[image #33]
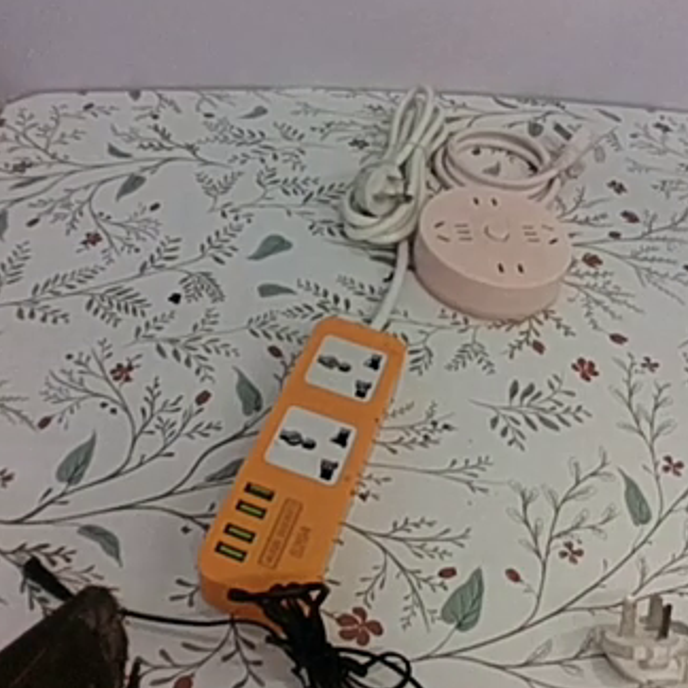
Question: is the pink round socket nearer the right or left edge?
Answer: right

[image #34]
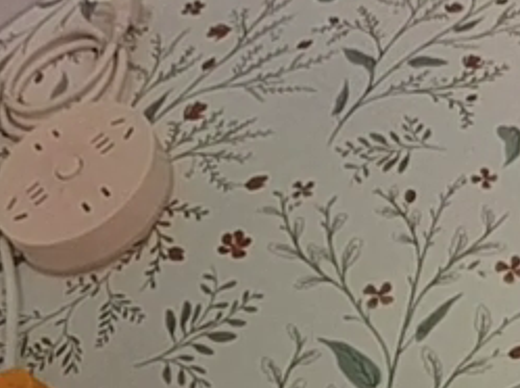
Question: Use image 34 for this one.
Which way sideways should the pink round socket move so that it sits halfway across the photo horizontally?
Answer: right

